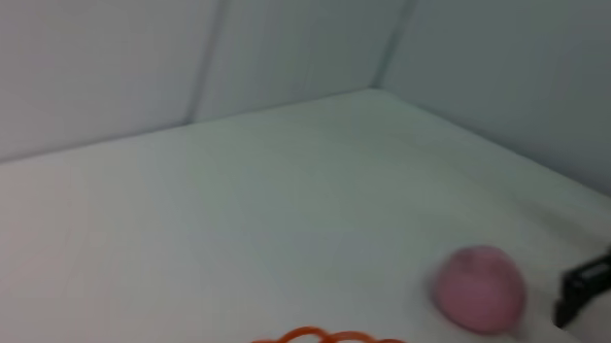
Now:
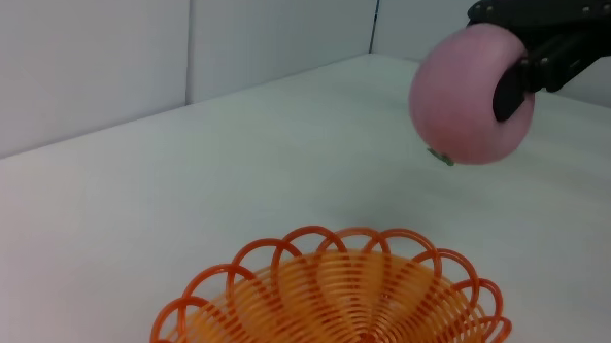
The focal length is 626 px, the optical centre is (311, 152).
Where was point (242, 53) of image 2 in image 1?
[252, 78]
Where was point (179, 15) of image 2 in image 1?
[198, 37]
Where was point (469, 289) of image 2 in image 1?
out of view
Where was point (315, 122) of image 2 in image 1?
[315, 165]
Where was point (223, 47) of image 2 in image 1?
[234, 71]
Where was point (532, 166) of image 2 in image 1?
[523, 255]
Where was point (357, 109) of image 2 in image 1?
[357, 156]
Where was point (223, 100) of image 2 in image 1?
[224, 123]
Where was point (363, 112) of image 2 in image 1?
[363, 161]
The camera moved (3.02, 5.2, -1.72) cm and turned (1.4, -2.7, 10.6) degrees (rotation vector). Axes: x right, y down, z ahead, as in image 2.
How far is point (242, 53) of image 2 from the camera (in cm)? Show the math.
In image 1: (252, 78)
Lens distortion: small
Corrected for the turn = (252, 78) rotated by (-1.4, 2.7, -10.6) degrees = (270, 103)
Shift in y = 103 - 53 = 50 px
Pixels from centre = 103 - 152 = -49 px
Depth = (focal length · move down - pixels from centre · move ahead) / shift = (626 · 5.2 - (-49) · (-1.72)) / 50 = (3255.2 - 84.28) / 50 = 3170.92 / 50 = 63.4 cm
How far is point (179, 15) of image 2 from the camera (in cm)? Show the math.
In image 1: (198, 37)
Lens distortion: small
Corrected for the turn = (198, 37) rotated by (-1.4, 2.7, -10.6) degrees = (211, 73)
Shift in y = 73 - 15 = 58 px
Pixels from centre = 73 - 152 = -79 px
Depth = (focal length · move down - pixels from centre · move ahead) / shift = (626 · 5.2 - (-79) · (-1.72)) / 58 = (3255.2 - 135.88) / 58 = 3119.32 / 58 = 53.8 cm
